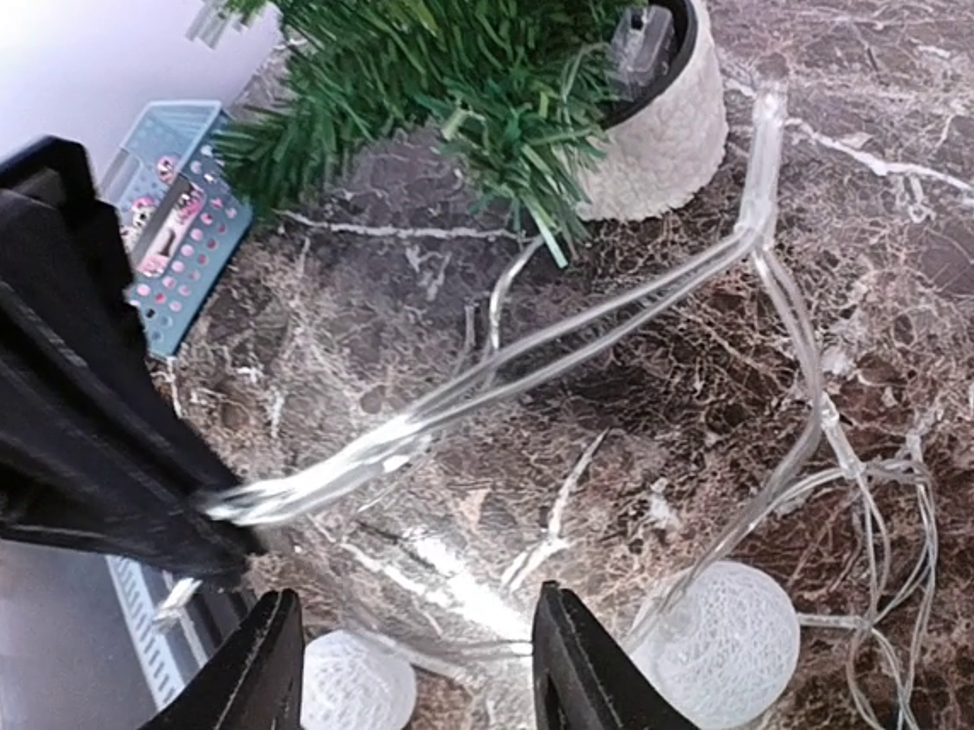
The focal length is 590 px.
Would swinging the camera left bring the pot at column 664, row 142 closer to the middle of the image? No
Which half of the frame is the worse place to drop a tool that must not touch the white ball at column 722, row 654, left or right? Right
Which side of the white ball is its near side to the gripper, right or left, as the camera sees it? Left
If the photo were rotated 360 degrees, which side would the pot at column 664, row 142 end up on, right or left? Right
